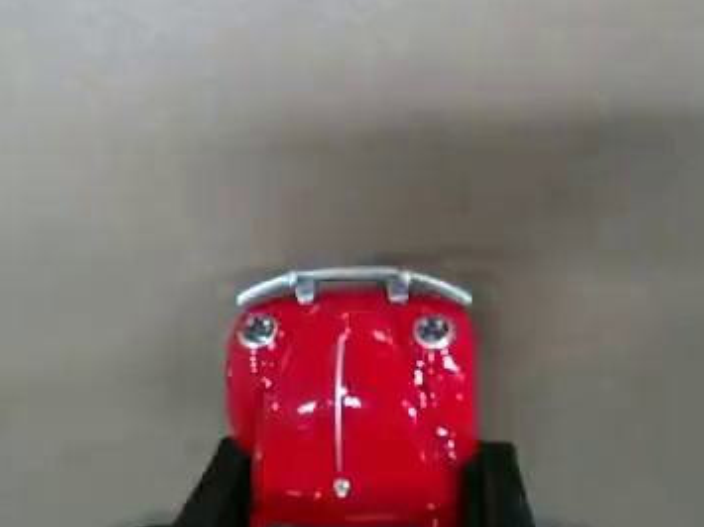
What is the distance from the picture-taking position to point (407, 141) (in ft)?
0.53

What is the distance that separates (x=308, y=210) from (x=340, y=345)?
42 millimetres

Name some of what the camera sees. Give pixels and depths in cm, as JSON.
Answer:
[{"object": "car", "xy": [350, 417], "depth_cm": 13.1}]

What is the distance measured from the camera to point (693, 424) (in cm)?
17.0

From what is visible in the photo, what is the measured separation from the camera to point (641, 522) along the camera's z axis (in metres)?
0.18

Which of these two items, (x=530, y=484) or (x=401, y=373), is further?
(x=530, y=484)

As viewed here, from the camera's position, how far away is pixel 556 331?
16.8 centimetres

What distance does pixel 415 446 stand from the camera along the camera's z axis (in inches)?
5.11

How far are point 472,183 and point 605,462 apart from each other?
2.85 inches

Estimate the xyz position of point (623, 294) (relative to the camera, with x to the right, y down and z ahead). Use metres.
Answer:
(0.059, 0.007, 0.164)

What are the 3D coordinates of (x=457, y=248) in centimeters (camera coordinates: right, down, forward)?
(2.3, -0.3, 16.5)

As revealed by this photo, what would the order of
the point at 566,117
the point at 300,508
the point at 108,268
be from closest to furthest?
1. the point at 300,508
2. the point at 566,117
3. the point at 108,268

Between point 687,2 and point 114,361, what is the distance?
0.482 ft

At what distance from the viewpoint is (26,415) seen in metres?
0.19

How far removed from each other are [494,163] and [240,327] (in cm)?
6.2

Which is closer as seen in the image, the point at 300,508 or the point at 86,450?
the point at 300,508

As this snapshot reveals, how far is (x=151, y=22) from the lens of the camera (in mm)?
160

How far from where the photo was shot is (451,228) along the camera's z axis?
164 millimetres
